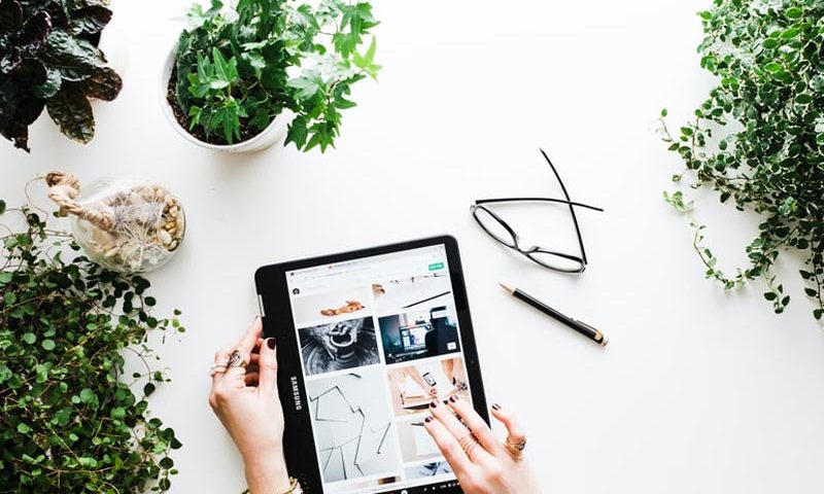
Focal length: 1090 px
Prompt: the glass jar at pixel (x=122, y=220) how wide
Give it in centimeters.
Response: 9.7 centimeters

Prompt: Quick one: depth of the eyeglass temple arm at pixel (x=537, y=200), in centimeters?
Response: 118.7 centimeters

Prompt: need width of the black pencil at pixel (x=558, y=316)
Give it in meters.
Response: 0.008 meters

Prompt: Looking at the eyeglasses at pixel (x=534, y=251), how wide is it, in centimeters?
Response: 13.3 centimeters

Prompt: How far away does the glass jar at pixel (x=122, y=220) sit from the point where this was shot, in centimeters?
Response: 112.5 centimeters

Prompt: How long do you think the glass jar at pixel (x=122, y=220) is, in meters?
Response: 0.146 meters

